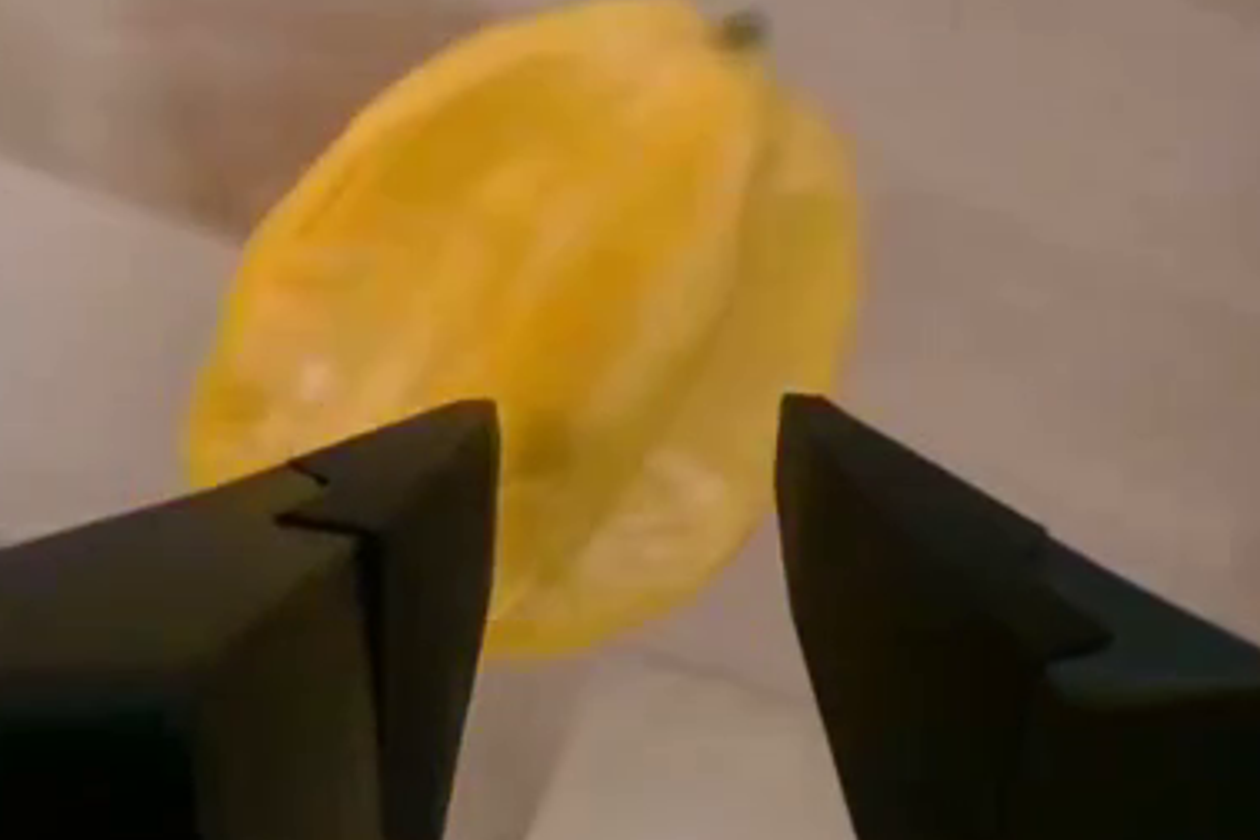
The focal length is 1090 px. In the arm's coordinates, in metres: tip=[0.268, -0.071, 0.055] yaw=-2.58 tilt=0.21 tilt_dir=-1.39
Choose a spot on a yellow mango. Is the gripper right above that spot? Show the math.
Yellow mango: at (538, 311)
Going straight down, the gripper lands at: (620, 404)
Offset right in the image ~ -0.009 m
Offset up in the image ~ 0.010 m
Image right, in the arm's axes = (cos(yaw), sin(yaw)) = (cos(-2.58), sin(-2.58)) = (-0.846, -0.533)
Image up, in the arm's axes = (-sin(yaw), cos(yaw)) = (0.533, -0.846)
Move = offset right * image right + offset up * image up = -0.009 * (-0.846, -0.533) + 0.010 * (0.533, -0.846) = (0.013, -0.004) m
New position = tip + move = (0.268, -0.071) + (0.013, -0.004) = (0.281, -0.075) m
Distance to move = sqrt(0.013**2 + (-0.004)**2) = 0.014 m
Lined up (within 0.02 m)? 0.014 < 0.02, so yes
